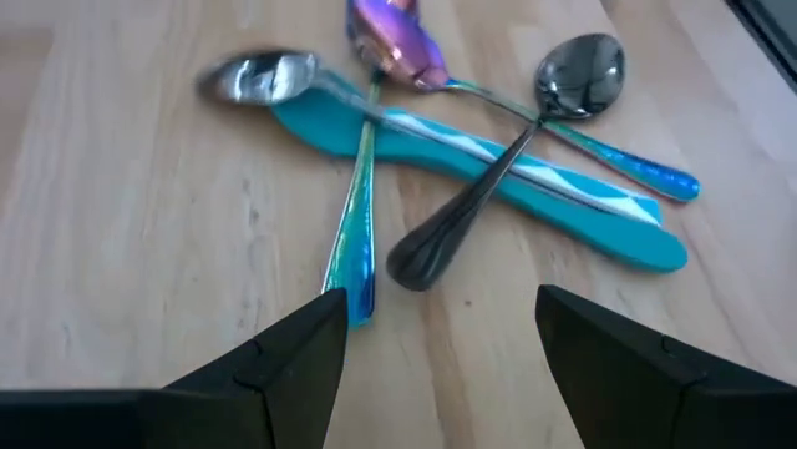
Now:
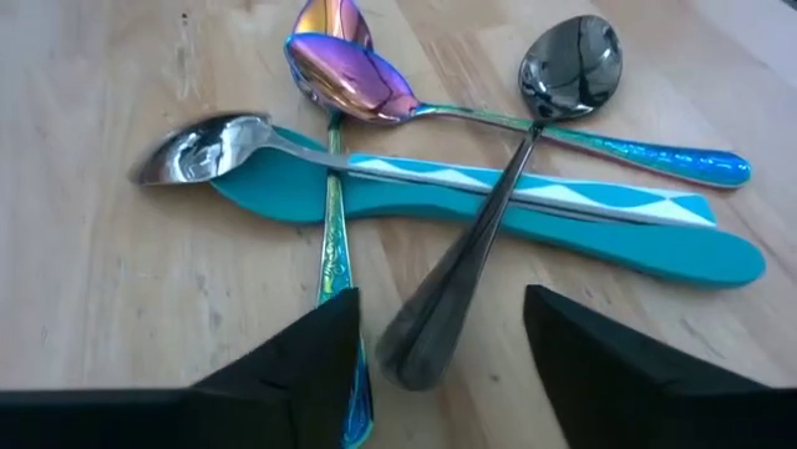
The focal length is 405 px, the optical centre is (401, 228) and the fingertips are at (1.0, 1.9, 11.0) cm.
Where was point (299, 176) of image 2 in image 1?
[341, 116]
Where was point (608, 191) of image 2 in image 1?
[585, 181]
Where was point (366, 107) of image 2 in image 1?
[407, 71]
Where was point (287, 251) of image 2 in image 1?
[319, 175]
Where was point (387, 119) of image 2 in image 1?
[423, 85]
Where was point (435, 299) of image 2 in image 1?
[434, 233]
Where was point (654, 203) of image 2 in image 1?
[618, 198]
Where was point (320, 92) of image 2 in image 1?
[371, 50]
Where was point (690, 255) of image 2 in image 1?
[635, 241]
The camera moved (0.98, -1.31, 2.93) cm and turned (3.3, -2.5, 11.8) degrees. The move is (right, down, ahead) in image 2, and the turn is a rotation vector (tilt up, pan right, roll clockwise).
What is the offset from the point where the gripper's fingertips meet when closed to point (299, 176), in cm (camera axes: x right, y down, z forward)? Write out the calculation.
In image 1: (341, 116)
Lens distortion: small
Without the rotation = (341, 116) rotated by (-3.3, 2.5, -11.8) degrees = (341, 154)
Disparity in x = 341 - 299 = 42 px
Pixels from centre = 341 - 401 = -60 px
Depth = (focal length * move right - pixels from centre * move ahead) / disparity = (405 * 0.98 - (-60) * 2.93) / 42 = (396.9 - (-175.8)) / 42 = 572.7 / 42 = 13.6 cm
Right of the camera = (x - centre x) * depth / focal length = (299 - 401) * 13.6 / 405 = -3.4 cm
Down from the camera = (y - centre y) * depth / focal length = (176 - 228) * 13.6 / 405 = -1.7 cm
From the fingertips = (right, down, depth) - fingertips = (-3.4, -1.7, 13.6) - (1.0, 1.9, 11.0) = (-4.4, -3.6, 2.6) cm
Between the fingers? no
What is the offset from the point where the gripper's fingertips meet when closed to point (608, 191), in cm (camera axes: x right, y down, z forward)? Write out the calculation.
In image 1: (585, 181)
Lens distortion: small
Without the rotation = (585, 181) rotated by (-3.3, 2.5, -11.8) degrees = (594, 165)
Disparity in y = 165 - 191 = -26 px
Pixels from centre = 165 - 228 = -63 px
Depth = (focal length * move down - pixels from centre * move ahead) / disparity = (405 * (-1.31) - (-63) * 2.93) / (-26) = (-530.55 - (-184.59)) / (-26) = -345.96 / (-26) = 13.3 cm
Right of the camera = (x - centre x) * depth / focal length = (608 - 401) * 13.3 / 405 = 6.8 cm
Down from the camera = (y - centre y) * depth / focal length = (191 - 228) * 13.3 / 405 = -1.2 cm
From the fingertips = (right, down, depth) - fingertips = (6.8, -1.2, 13.3) - (1.0, 1.9, 11.0) = (5.8, -3.1, 2.3) cm
Between the fingers? no
